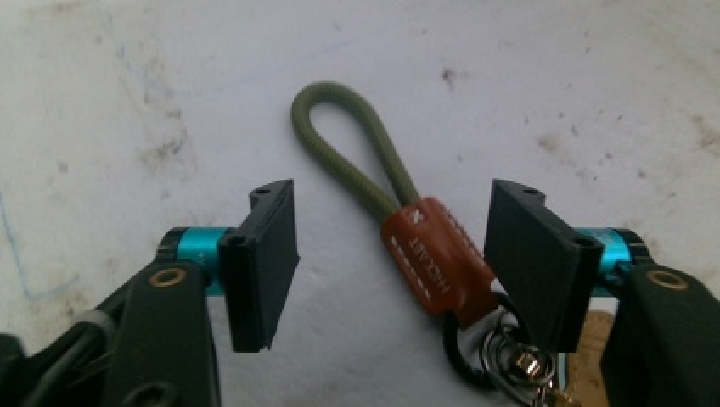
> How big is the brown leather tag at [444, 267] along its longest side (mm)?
40mm.
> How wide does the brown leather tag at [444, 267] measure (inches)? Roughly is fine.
1in.
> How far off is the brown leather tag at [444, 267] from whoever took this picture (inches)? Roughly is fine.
4in.
